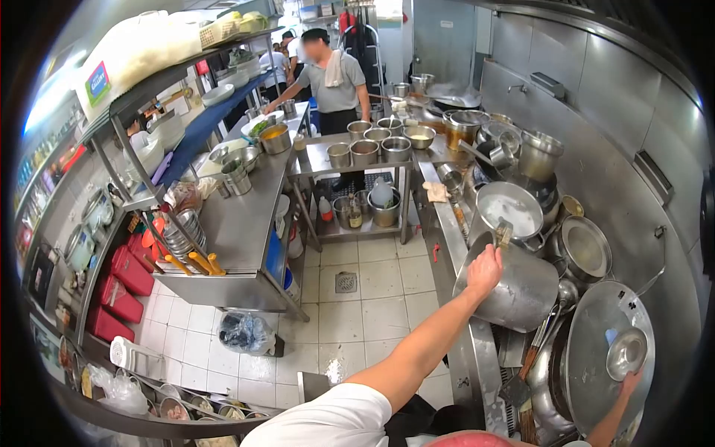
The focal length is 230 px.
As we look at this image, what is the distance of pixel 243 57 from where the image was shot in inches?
47.33

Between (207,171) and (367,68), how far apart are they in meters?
2.14

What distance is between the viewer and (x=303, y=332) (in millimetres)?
1396

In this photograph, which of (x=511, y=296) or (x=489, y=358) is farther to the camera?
(x=489, y=358)

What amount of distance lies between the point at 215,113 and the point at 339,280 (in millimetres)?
1380

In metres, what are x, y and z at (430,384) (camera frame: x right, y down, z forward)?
(0.390, 1.014, 1.128)

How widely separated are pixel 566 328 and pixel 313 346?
4.672ft

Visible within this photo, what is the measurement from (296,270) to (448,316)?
1357mm

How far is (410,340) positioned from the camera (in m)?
0.31

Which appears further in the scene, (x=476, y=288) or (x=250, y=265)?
(x=250, y=265)

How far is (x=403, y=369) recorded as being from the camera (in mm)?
258

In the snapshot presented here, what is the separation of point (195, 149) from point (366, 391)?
969mm

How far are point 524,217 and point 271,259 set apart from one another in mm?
1173

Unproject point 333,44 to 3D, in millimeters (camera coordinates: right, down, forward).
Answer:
(-686, -3543, 3618)

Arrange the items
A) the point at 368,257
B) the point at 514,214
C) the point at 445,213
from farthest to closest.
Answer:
the point at 368,257 → the point at 445,213 → the point at 514,214

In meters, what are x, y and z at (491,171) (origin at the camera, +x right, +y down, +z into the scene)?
(0.564, -0.226, 0.931)

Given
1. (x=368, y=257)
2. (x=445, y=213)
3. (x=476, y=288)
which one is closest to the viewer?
(x=476, y=288)

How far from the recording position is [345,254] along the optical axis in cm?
177.8

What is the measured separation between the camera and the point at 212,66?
6.541 ft

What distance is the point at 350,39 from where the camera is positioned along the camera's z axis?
2129 mm

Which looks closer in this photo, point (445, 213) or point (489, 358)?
point (489, 358)

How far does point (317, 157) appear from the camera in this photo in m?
3.22

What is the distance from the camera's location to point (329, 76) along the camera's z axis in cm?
141.2
